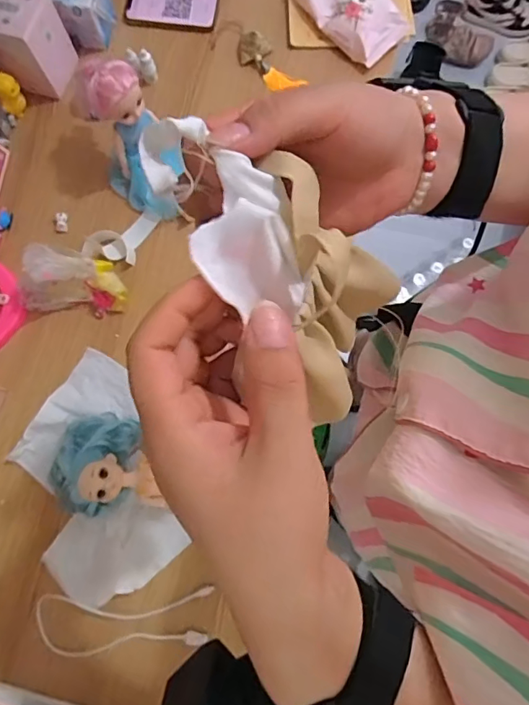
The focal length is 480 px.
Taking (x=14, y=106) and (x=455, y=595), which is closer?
(x=455, y=595)

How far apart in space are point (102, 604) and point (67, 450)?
19.1 cm

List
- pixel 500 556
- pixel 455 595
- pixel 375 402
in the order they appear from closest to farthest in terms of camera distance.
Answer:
pixel 500 556
pixel 455 595
pixel 375 402

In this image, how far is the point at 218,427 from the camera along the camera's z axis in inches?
7.34

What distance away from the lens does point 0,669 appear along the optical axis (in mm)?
617

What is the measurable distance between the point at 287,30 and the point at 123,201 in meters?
0.390

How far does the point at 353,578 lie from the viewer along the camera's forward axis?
228 millimetres

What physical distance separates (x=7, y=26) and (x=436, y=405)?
0.723m

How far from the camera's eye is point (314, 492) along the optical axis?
18.6 centimetres

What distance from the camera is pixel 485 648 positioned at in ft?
0.703

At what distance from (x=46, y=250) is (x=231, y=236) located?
487 mm

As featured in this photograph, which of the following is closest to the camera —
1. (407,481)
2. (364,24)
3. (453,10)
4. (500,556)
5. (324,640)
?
(324,640)

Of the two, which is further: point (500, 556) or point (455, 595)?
point (455, 595)

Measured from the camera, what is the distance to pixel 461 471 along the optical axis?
260 millimetres

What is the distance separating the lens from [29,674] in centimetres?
61.9

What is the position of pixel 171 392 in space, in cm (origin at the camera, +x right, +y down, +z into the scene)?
(-3.6, 1.5, 18.9)

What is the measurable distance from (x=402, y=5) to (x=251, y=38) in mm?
258

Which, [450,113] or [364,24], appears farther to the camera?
[364,24]

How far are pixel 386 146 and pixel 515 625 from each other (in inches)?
8.70

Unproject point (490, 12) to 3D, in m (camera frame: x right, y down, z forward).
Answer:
(0.765, -1.156, 1.601)

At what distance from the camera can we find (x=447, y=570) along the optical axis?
0.250m

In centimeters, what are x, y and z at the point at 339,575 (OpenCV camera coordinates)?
(3.2, 9.7, 22.0)

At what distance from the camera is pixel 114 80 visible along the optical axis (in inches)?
21.55
